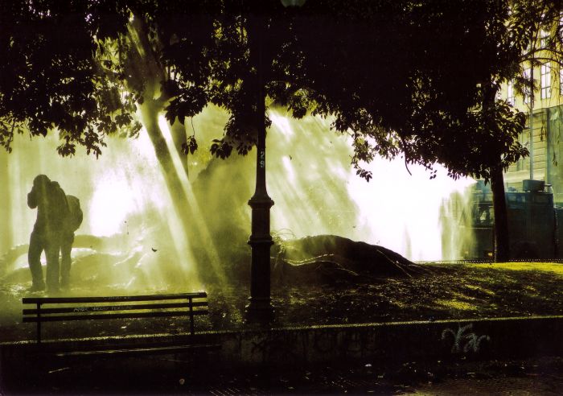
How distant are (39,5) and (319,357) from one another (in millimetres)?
6588

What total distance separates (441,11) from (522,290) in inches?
243

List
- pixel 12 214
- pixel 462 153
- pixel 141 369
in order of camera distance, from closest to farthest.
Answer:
pixel 141 369, pixel 462 153, pixel 12 214

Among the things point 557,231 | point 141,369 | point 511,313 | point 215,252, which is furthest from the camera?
point 557,231

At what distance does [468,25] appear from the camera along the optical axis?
8.75 meters

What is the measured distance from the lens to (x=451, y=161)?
970cm

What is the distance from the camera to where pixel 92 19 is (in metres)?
7.52

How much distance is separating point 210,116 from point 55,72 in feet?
32.1

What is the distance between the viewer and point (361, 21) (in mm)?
8016

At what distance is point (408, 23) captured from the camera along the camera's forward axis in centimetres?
844

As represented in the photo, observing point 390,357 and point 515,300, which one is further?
point 515,300

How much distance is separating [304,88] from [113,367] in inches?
269

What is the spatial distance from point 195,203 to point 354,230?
1893 centimetres

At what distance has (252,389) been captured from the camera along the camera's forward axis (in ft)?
17.9

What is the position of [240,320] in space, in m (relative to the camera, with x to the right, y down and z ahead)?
(-0.61, 1.80, 7.31)

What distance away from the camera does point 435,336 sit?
6.90m

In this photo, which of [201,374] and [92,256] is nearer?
[201,374]

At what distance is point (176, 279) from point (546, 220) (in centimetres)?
1541

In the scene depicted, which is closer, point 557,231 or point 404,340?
point 404,340

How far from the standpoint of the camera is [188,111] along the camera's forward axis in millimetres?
8570

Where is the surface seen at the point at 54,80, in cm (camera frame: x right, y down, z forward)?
(-363, -187, 794)

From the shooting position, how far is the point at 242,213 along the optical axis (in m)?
15.2

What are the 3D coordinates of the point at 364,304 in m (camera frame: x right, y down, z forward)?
(1.53, 1.95, 9.10)
